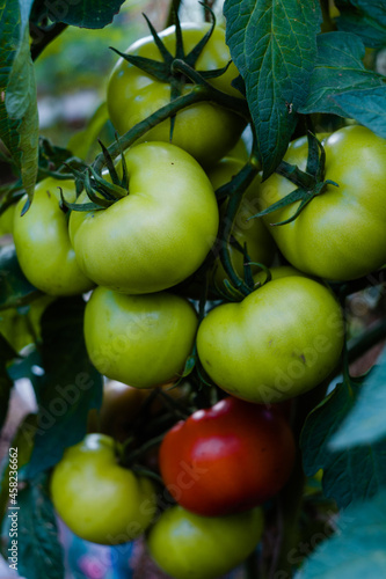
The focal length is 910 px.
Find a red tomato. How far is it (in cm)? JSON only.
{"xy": [227, 457], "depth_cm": 52.8}
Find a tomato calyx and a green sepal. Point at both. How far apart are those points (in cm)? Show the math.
Tomato calyx: pixel (175, 61), depth: about 44.8 cm
Green sepal: pixel (201, 43), depth: about 46.7 cm
Gap in the image plane: about 1.9 cm
Depth gap = 46.7 - 44.8 = 1.9 cm
Distance = sqrt(gap in the image plane^2 + depth gap^2) = sqrt(1.9^2 + 1.9^2) = 2.7 cm
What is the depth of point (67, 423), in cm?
57.2
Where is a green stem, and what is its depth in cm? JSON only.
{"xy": [170, 112], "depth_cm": 45.2}
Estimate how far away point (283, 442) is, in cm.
53.8
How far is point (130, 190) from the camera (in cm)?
43.7
